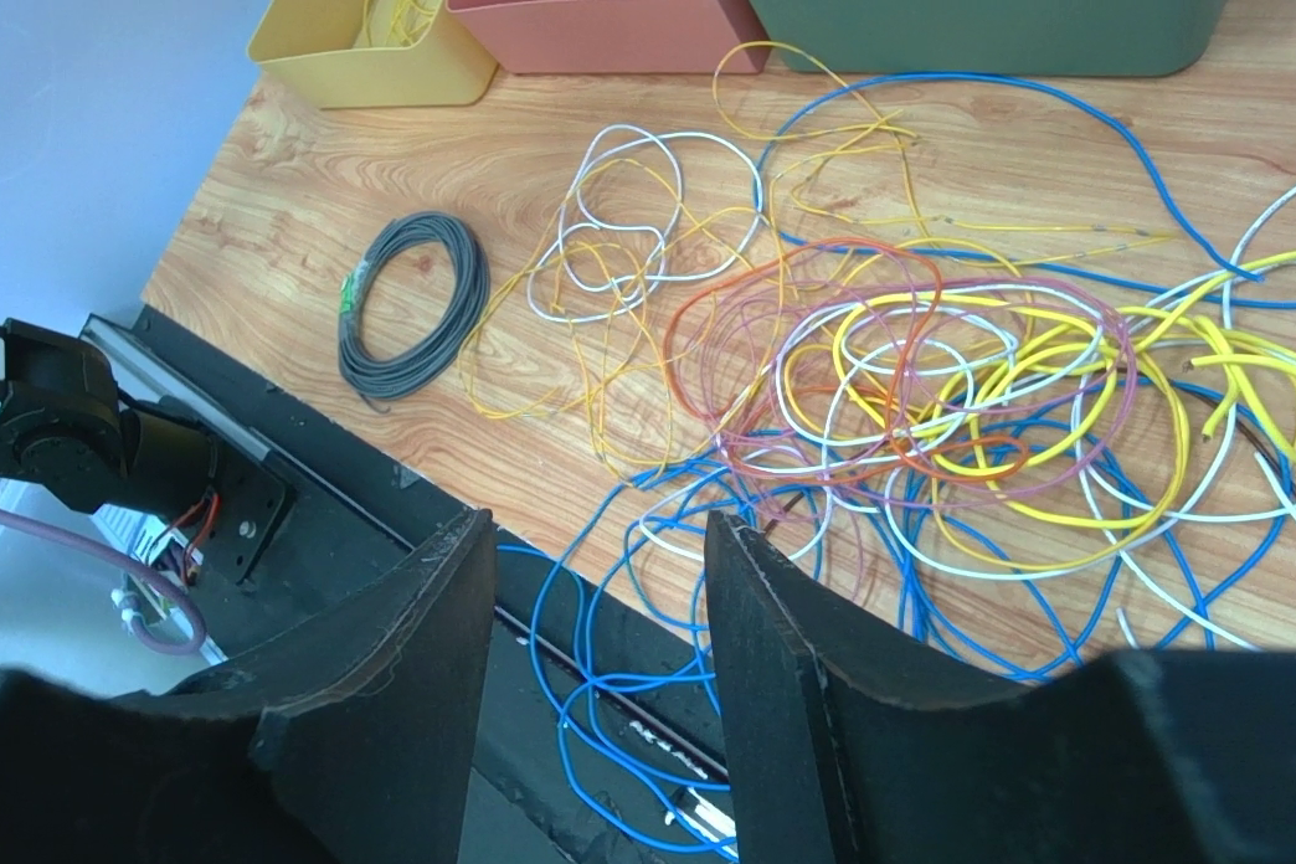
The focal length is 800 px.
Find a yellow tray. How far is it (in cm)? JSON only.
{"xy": [402, 66], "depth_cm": 51.4}
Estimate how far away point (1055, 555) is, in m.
0.273
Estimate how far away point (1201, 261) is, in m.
0.278
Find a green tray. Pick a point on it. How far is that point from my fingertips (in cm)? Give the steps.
Where the fingertips would meet: pixel (596, 536), depth ≈ 14.9 cm
Green tray: pixel (1131, 39), depth ≈ 29.1 cm
Forward = object depth - fingertip depth = 29.1 - 14.9 = 14.2 cm
Right of the fingertips ≈ 19.6 cm
Down from the fingertips ≈ -16.6 cm
Straight-line distance = sqrt(forward^2 + right^2 + down^2) = sqrt(14.2^2 + 19.6^2 + (-16.6)^2) = 29.3 cm
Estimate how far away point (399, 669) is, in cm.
8.3
